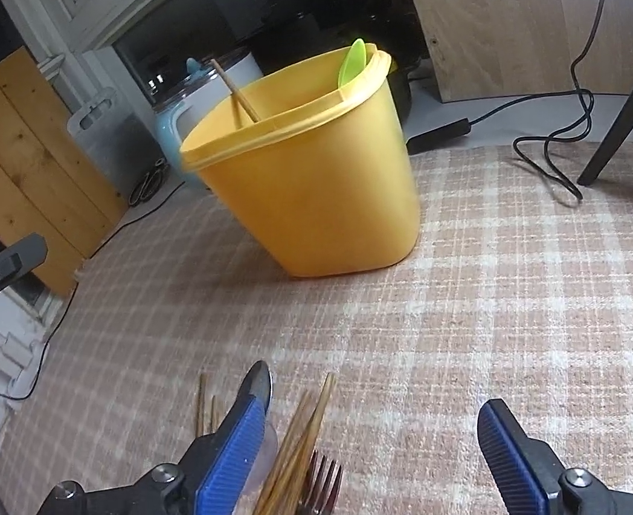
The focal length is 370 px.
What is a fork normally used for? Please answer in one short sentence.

A fork is normally used for picking up and eating food.

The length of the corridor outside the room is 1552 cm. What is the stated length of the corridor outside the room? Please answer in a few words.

1552 cm

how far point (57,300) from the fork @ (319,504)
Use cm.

64.0 cm.

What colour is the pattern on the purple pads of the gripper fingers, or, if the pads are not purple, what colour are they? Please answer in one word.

Blue

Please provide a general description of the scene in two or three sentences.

A yellow container stands on a surface covered with a checked, beige and white cloth. Several utensils lie near the blue and black gripper fingers in the foreground. Dark cables, wooden panels and various household items are visible in the background.

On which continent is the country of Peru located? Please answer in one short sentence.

Peru is located in South America.

